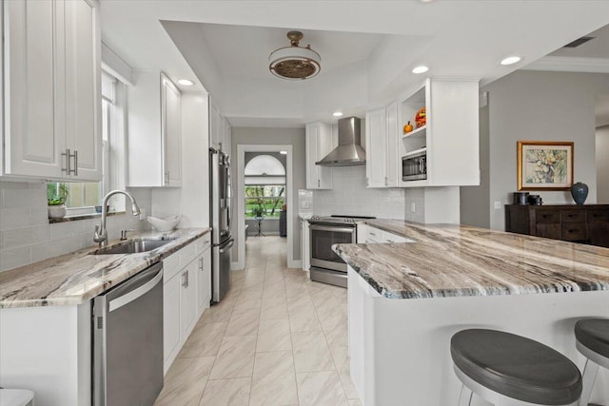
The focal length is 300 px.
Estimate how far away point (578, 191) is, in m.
3.87
